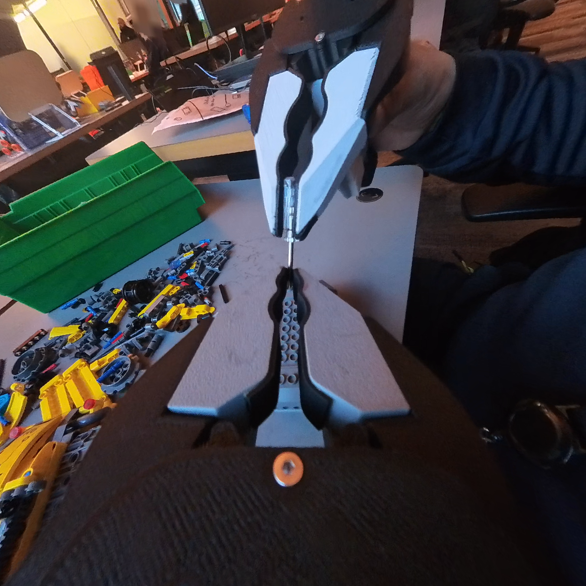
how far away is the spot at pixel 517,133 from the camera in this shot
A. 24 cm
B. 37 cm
A
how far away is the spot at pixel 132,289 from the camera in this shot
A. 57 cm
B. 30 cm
B
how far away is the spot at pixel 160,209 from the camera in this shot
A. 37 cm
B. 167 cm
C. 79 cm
A
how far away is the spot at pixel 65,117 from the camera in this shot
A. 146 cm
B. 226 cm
A
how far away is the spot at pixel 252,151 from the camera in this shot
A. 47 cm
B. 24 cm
A
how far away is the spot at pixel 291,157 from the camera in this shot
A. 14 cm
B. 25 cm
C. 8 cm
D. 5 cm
A
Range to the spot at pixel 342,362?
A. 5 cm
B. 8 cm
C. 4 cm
B
